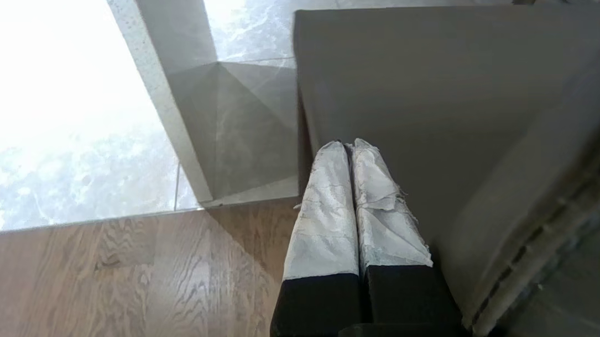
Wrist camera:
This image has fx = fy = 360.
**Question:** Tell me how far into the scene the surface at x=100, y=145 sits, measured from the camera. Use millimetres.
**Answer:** About 1068 mm

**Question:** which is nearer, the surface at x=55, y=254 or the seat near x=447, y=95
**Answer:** The seat near x=447, y=95

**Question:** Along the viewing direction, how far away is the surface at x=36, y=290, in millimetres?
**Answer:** About 830 mm

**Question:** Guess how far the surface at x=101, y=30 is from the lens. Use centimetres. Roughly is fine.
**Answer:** About 141 cm

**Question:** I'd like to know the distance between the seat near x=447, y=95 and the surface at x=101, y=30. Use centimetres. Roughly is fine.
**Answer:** About 149 cm

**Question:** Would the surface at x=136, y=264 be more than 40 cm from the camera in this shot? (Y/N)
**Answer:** Y

